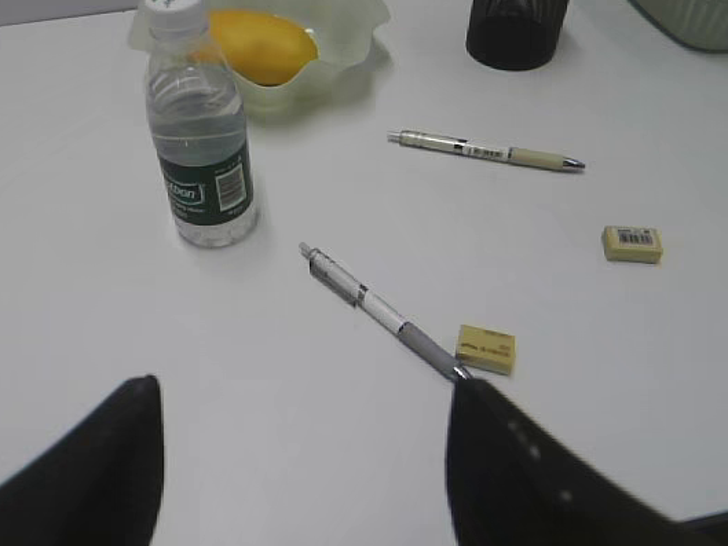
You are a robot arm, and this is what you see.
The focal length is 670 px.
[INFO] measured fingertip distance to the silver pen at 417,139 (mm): 437
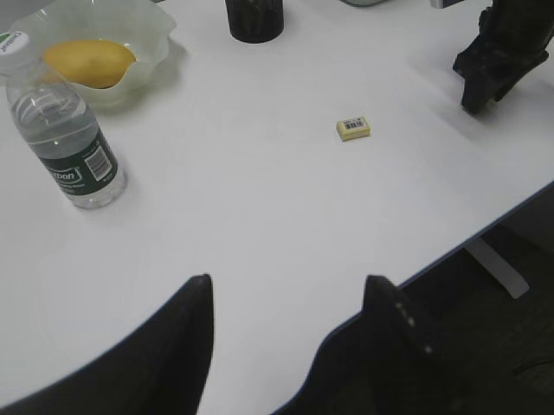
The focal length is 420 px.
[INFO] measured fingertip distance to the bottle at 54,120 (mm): 303
